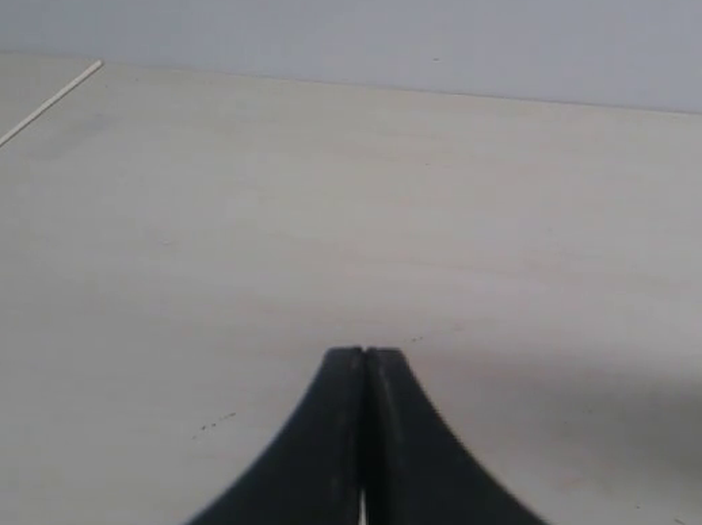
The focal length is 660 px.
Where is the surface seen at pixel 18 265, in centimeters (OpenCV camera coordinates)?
(-20.9, 0.2, 42.8)

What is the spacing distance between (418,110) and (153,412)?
0.39 meters

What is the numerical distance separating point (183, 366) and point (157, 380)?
0.01 meters

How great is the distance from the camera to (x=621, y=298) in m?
0.42

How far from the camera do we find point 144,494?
306 millimetres

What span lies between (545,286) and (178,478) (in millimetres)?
245

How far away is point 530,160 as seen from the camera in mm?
553

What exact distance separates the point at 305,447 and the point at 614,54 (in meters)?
0.62

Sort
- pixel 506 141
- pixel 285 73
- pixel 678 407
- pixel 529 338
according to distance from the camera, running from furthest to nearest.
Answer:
1. pixel 285 73
2. pixel 506 141
3. pixel 529 338
4. pixel 678 407

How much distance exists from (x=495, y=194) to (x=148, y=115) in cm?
31.8

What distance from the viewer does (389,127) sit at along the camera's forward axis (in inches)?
23.48

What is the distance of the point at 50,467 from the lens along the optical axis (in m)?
0.32

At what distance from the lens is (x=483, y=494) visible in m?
0.07

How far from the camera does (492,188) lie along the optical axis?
0.52 metres

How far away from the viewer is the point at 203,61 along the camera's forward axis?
67.6 cm

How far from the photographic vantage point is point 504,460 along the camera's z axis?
322 mm

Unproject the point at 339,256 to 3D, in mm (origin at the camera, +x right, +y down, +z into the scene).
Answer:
(-8, -4, 444)

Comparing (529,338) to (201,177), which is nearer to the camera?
(529,338)

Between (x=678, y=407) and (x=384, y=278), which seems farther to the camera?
(x=384, y=278)

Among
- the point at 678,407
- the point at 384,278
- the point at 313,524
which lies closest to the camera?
the point at 313,524

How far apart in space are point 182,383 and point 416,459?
29.3 centimetres

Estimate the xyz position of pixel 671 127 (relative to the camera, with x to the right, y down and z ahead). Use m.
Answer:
(0.295, -0.124, 0.608)

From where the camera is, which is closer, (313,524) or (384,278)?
(313,524)
